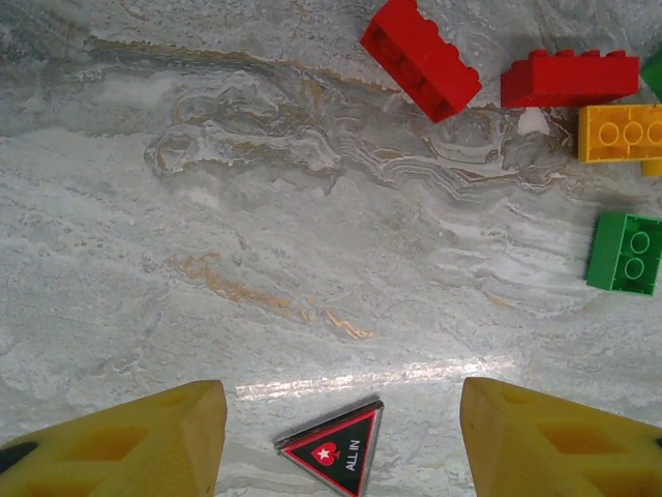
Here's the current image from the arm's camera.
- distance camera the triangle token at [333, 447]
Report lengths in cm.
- approx. 24.4 centimeters
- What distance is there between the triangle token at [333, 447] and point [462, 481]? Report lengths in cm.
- approx. 9.7 centimeters
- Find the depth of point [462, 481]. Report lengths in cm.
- approx. 26.9 centimeters
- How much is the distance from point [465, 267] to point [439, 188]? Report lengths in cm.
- approx. 5.2 centimeters
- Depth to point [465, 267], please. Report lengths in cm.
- approx. 25.2 centimeters
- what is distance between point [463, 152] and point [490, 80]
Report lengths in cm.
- approx. 4.6 centimeters
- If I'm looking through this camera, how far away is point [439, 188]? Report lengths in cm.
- approx. 24.3 centimeters
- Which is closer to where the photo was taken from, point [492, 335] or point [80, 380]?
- point [80, 380]
